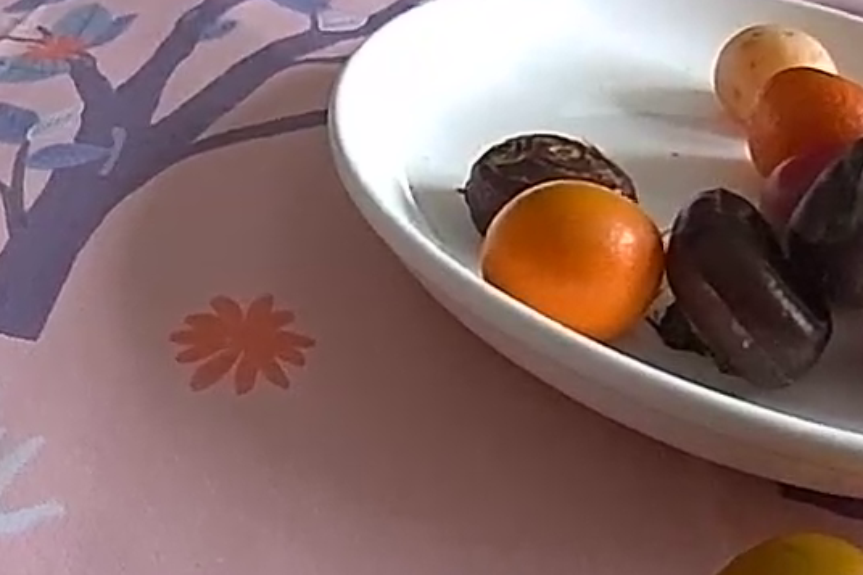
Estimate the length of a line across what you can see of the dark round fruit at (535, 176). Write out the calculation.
Physical span: about 3.8 cm
Edges: (462, 194), (610, 158)
Apparent span = sqrt((610 - 462)^2 + (194 - 158)^2) = 152 px
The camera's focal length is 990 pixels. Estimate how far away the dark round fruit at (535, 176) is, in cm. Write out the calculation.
Distance = focal length * physical span / apparent span = 990 * 3.8 / 152 = 24.8 cm
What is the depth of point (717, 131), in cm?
30.3
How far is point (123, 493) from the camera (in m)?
0.195
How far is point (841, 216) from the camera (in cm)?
18.3
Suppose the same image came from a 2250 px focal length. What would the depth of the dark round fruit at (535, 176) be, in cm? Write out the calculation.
Distance = focal length * physical span / apparent span = 2250 * 3.8 / 152 = 56.2 cm
